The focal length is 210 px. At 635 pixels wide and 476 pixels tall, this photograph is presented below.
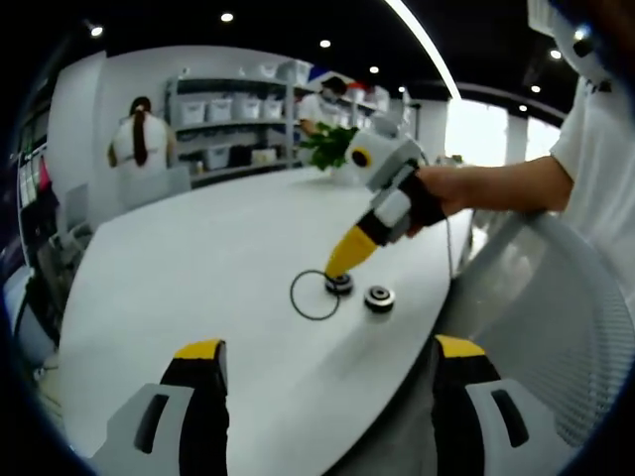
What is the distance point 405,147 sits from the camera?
0.640ft

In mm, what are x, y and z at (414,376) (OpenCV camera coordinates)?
(101, 149, 187)

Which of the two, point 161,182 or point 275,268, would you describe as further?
point 161,182

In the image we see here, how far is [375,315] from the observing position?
262 mm

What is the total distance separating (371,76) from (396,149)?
196.68 inches

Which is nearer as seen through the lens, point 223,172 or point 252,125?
point 223,172

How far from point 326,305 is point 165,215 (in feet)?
2.335

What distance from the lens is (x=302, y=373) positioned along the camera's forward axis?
0.188 metres

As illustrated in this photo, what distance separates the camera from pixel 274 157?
2589 millimetres

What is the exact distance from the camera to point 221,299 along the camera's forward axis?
27.9cm

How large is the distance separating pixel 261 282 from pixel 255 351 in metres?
0.130

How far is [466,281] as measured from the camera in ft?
1.004

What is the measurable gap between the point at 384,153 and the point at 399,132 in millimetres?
35

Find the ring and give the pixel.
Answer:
[292, 298]

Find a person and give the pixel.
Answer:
(139, 139)

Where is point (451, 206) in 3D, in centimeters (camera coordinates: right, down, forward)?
(15.1, -4.3, 21.5)

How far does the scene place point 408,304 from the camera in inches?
10.98

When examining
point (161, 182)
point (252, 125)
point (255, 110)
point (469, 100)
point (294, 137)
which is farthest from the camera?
point (469, 100)

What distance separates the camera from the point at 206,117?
5.343 ft
